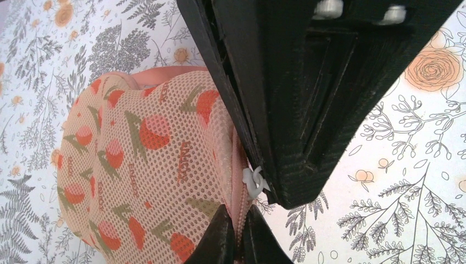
<question>how much do we shift the wrist sideways to center the fingers on the peach-pink floral laundry bag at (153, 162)
Use centimetres.</question>
<answer>From here, 5.3 cm left.</answer>
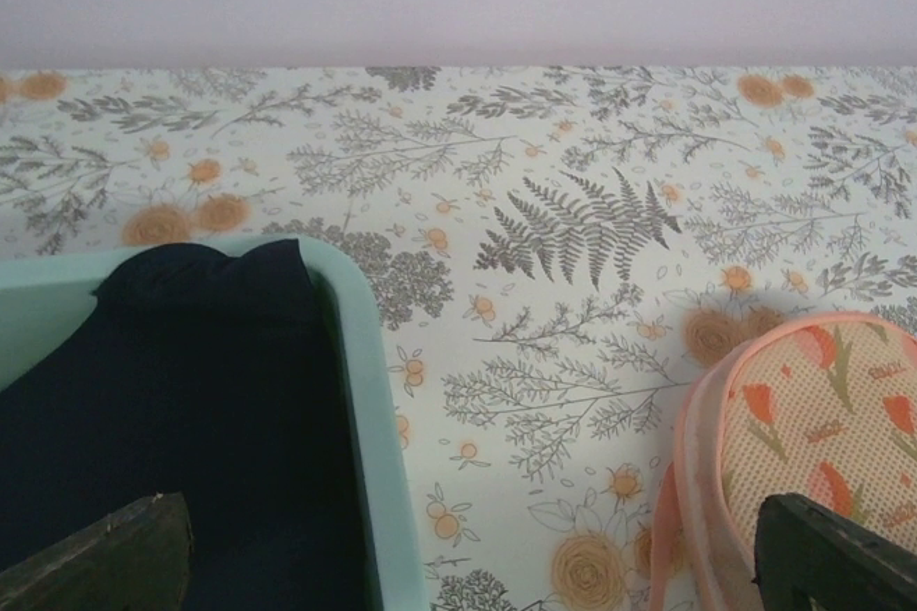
<question>how much do we shift the wrist sideways to center the fingers on the peach-pink floral laundry bag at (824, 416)
Use centimetres.</question>
<answer>From here, 19.0 cm right.</answer>
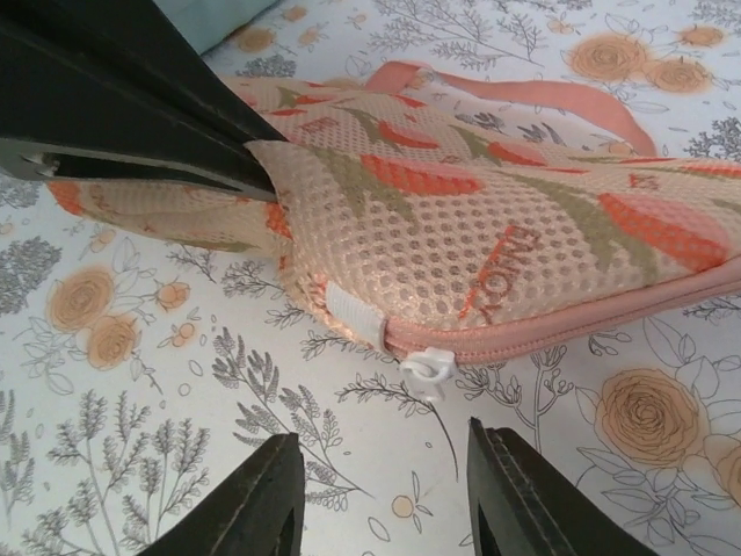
<question>how much do we shift the wrist sideways to center the fingers on the bag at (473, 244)
Use centimetres.</question>
<answer>From here, 1.5 cm right.</answer>
